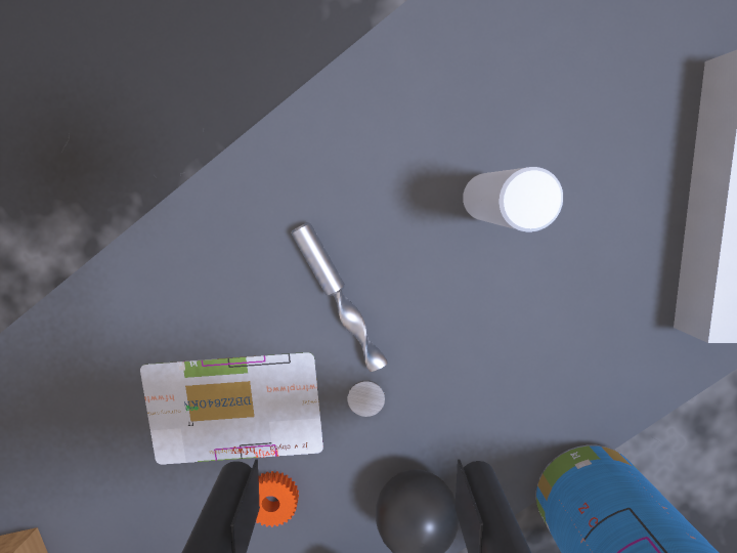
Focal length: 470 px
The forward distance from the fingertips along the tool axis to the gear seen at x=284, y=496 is 6.6 centimeters.
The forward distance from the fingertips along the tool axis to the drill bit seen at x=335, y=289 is 6.7 centimeters.
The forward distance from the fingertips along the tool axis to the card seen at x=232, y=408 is 7.5 centimeters.
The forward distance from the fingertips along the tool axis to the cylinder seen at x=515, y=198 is 1.6 centimeters.
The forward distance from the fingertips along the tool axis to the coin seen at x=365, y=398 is 7.3 centimeters.
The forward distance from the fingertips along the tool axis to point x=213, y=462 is 7.5 centimeters.
